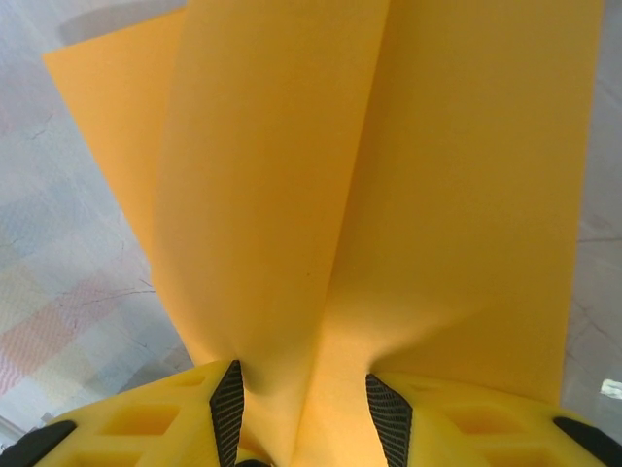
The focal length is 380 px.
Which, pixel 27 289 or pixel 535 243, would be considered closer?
pixel 535 243

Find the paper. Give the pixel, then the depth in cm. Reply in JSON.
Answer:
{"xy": [389, 175], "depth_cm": 6.3}

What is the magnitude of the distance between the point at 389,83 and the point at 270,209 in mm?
30

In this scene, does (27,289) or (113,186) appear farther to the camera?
(27,289)

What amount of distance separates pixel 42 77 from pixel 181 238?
0.042 meters

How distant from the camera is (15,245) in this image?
130mm

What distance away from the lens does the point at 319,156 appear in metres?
0.064

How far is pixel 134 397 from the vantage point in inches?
2.79

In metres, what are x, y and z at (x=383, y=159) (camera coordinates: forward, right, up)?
(0.062, 0.012, 0.012)

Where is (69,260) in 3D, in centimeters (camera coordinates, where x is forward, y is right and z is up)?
(11.6, -7.3, -0.8)

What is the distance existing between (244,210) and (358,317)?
3.1cm

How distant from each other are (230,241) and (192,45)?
36mm

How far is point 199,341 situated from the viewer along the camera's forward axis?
0.101 metres

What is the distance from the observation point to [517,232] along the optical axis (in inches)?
2.38

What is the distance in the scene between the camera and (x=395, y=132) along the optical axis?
0.194ft

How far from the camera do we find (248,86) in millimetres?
61

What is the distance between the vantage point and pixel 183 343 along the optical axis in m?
0.110

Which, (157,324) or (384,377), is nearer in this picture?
(384,377)
